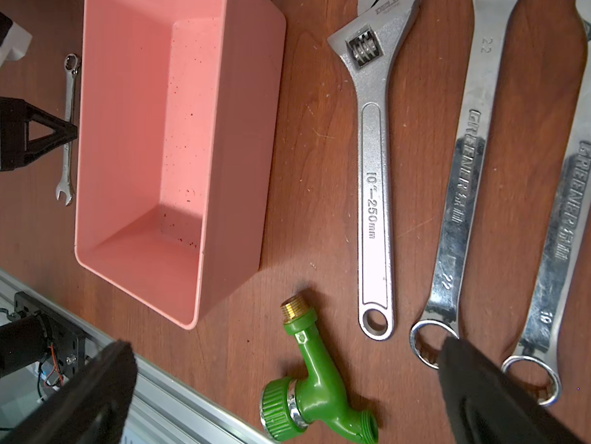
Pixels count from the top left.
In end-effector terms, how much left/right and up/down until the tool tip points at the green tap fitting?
Shift it 1.3 centimetres right and 15.5 centimetres down.
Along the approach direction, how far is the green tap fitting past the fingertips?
It's 9.2 centimetres.
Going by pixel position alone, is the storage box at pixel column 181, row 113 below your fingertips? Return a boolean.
False.
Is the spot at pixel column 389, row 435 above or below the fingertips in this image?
In the image, the spot at pixel column 389, row 435 is below the fingertips.
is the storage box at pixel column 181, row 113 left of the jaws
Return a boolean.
True
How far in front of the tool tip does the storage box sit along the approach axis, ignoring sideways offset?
I'd say 25.7 centimetres.
